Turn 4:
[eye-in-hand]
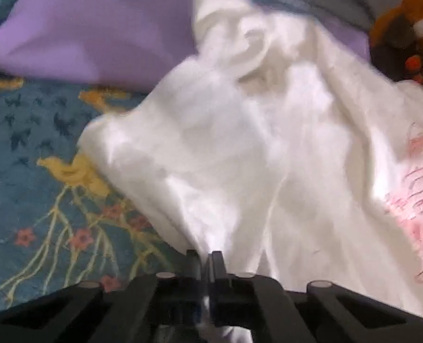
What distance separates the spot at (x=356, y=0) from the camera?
50.8 cm

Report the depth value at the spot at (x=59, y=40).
24.2 cm

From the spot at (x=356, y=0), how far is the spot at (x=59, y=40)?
49.0 cm

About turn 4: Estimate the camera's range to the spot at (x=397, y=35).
43.1 cm

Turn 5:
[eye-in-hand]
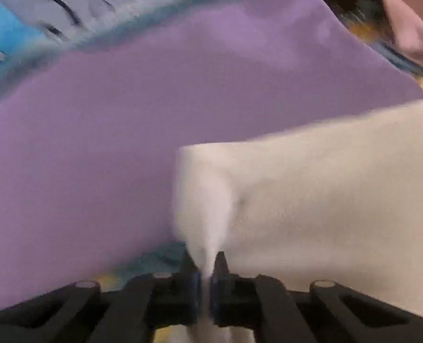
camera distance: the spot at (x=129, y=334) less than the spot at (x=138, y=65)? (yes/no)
yes

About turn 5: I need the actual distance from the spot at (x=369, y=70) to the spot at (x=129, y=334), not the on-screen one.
25.6 cm

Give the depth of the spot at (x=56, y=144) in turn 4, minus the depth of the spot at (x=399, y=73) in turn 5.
-3.6 cm

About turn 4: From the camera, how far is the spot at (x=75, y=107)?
22.9 cm

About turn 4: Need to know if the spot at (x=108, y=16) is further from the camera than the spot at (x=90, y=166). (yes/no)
yes

